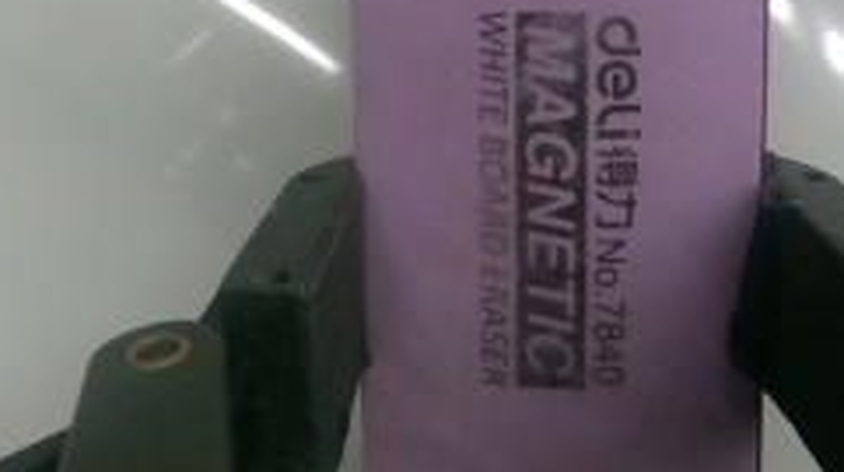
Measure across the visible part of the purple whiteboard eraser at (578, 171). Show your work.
Real span ≈ 4.6 cm
Edges: (362, 171), (758, 171)
Span in pixels = 758 - 362 = 396 px
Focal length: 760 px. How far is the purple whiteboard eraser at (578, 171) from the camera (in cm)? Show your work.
Depth = focal length * real span / span in pixels = 760 * 4.6 / 396 = 8.8 cm
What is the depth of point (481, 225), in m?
0.09
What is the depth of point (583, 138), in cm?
8.8
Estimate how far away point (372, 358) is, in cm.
9.3
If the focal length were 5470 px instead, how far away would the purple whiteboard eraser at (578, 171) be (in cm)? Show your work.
Depth = focal length * real span / span in pixels = 5470 * 4.6 / 396 = 63.5 cm
